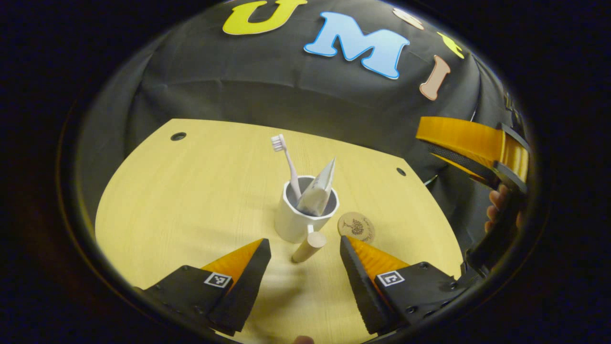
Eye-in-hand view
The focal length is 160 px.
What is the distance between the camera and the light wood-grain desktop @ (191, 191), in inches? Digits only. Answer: 10.5
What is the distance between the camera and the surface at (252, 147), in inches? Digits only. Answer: 18.0
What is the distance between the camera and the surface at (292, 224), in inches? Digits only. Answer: 8.2
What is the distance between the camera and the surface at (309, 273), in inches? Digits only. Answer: 8.4
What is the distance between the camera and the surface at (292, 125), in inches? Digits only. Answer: 25.6
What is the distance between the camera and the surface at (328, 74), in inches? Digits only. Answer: 19.4
